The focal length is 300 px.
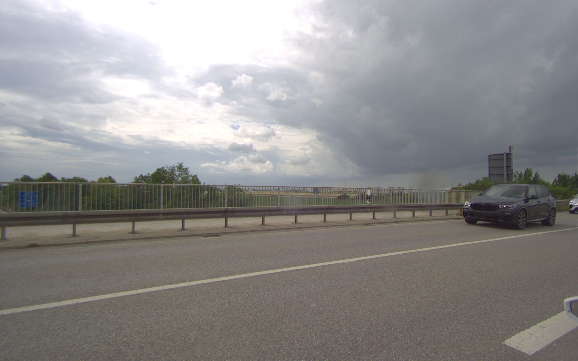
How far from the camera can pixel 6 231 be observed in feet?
24.6

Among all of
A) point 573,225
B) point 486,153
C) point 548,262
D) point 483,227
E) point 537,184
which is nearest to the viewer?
point 548,262

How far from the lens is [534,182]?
43463 mm

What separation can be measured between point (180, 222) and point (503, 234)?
1035 cm

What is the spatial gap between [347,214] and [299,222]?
342cm

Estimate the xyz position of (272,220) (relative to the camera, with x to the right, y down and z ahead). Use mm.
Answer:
(-677, 1320, 10594)

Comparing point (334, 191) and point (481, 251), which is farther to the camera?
point (334, 191)

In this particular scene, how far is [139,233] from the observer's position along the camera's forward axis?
7.78 metres

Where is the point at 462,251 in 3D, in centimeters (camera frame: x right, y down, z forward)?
(392, 151, 678)

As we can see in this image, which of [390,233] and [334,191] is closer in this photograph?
[390,233]

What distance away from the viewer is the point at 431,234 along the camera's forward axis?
897cm

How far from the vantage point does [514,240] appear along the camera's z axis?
840 centimetres

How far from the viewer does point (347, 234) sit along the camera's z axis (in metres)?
8.43

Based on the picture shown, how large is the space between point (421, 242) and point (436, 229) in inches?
115

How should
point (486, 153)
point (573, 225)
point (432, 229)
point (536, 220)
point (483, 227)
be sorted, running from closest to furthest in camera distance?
point (432, 229) < point (483, 227) < point (573, 225) < point (536, 220) < point (486, 153)

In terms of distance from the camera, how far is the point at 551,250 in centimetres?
713

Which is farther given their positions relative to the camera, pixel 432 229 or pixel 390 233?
pixel 432 229

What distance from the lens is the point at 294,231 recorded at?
884cm

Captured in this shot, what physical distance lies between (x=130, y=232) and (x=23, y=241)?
2076 mm

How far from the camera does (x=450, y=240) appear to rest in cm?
797

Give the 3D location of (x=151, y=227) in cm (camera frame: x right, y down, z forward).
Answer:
(-406, 125, 863)

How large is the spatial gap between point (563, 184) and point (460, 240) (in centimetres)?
6008

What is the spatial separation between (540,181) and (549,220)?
4935 centimetres
